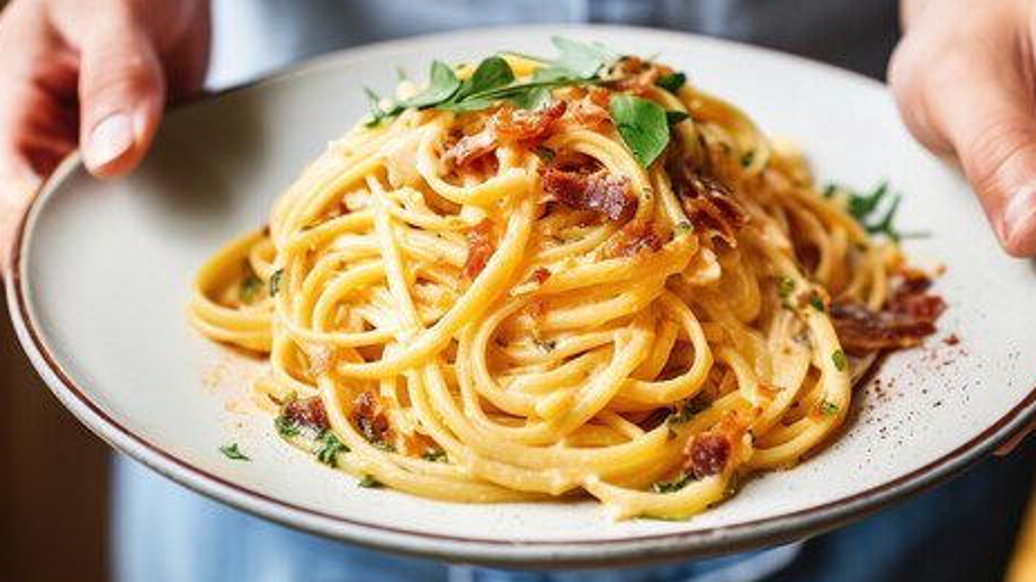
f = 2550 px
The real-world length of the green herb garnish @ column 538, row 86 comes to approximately 0.086 m.
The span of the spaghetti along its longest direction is 0.197 m.
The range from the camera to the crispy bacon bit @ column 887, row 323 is 0.675 m.
